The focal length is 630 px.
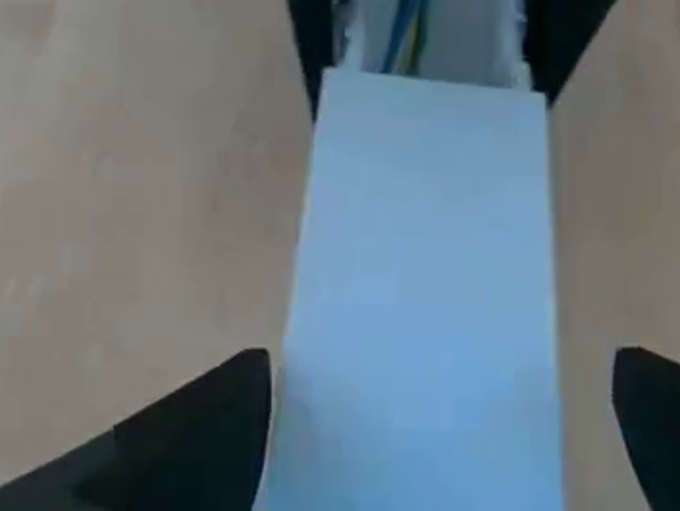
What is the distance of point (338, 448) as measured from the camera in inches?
4.04

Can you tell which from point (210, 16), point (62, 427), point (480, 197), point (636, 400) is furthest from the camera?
point (210, 16)

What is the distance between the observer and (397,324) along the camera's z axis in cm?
11.2

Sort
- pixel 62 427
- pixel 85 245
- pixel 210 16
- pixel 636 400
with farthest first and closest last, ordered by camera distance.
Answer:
1. pixel 210 16
2. pixel 85 245
3. pixel 62 427
4. pixel 636 400

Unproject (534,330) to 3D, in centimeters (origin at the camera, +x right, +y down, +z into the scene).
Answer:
(3.6, 1.4, 11.3)

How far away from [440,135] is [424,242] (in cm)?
2.5

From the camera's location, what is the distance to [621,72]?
0.694 ft

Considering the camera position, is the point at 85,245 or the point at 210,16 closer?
the point at 85,245

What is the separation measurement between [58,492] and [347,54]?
111mm

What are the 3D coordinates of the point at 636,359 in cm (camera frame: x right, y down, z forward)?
(4.9, 1.7, 10.0)

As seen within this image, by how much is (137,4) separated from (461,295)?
6.32 inches

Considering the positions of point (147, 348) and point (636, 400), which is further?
point (147, 348)

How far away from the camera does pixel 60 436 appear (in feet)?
0.483

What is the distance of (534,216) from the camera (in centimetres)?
12.4

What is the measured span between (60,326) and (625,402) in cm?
13.1

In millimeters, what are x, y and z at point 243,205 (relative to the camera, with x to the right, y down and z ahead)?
(-26, -14, 180)

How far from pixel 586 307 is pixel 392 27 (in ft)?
0.294

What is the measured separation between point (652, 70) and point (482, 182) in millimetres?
127

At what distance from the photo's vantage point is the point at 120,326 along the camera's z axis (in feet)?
0.528

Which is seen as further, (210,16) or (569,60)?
(210,16)

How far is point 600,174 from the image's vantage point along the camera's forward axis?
190 millimetres

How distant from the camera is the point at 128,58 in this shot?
0.203m

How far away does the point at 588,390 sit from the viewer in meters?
0.157
